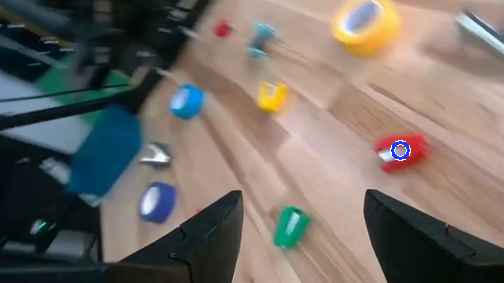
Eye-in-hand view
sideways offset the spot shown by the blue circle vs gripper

Right 3.2in

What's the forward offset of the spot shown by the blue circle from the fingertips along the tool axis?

4.3in

